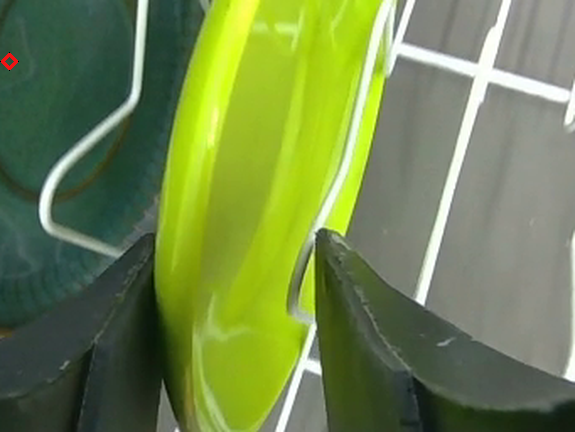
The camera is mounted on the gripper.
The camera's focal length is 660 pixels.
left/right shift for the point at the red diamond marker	left 5 cm
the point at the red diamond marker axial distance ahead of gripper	3 cm
